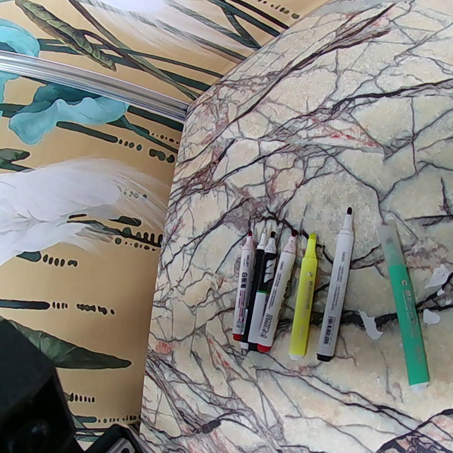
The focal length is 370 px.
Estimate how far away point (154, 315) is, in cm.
67.5
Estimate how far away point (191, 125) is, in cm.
69.8
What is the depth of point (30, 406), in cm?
9.1
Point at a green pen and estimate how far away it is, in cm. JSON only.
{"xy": [414, 352], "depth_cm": 24.0}
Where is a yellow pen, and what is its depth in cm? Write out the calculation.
Pixel: (310, 263)
Opposite edges: (296, 359), (312, 233)
Apparent size = √((312 - 296)² + (359 - 233)²) = 127 px
Actual size ≈ 12.1 cm
Depth = focal length · actual size / apparent size = 370 · 12.1 / 127 = 35.3 cm
